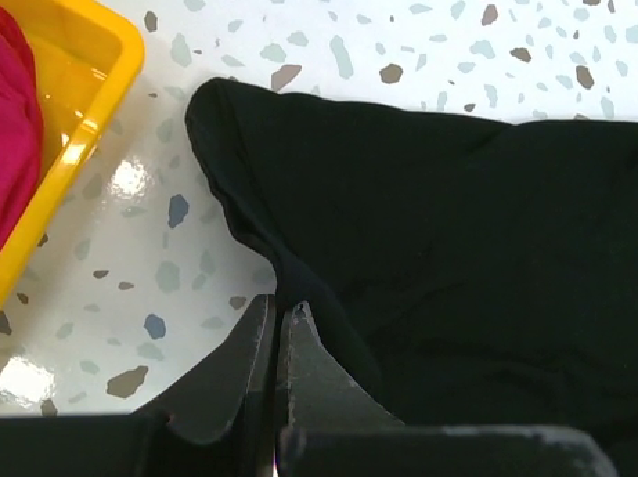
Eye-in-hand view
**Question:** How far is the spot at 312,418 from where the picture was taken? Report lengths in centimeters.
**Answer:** It's roughly 7.5 centimeters from the lens.

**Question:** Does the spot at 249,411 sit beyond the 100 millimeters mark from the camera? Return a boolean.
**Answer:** false

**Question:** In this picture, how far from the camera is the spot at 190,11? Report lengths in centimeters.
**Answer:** The spot at 190,11 sits about 34.9 centimeters away.

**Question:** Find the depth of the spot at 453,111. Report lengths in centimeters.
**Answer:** That's 40.2 centimeters.

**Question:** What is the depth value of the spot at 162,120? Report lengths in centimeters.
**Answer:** The spot at 162,120 sits about 34.1 centimeters away.

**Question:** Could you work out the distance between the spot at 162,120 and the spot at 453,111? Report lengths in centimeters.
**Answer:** Around 21.0 centimeters.

